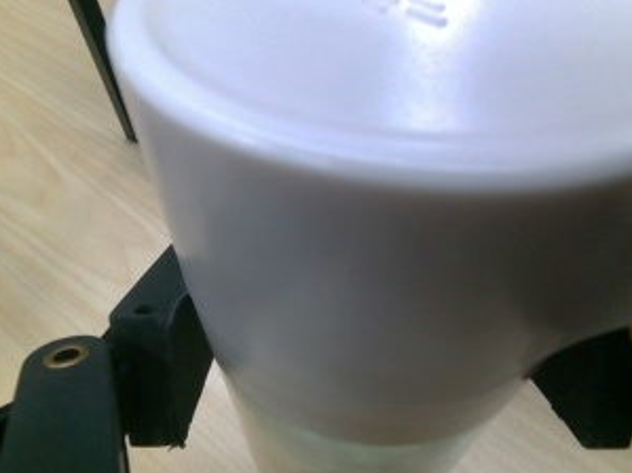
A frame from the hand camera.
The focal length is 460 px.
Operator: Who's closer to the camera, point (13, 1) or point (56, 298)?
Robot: point (56, 298)
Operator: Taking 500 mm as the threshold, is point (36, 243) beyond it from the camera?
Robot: no
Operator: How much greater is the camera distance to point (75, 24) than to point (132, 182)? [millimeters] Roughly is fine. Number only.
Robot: 117
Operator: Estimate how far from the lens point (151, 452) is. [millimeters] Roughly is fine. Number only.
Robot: 153
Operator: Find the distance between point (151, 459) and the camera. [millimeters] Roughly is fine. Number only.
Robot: 152
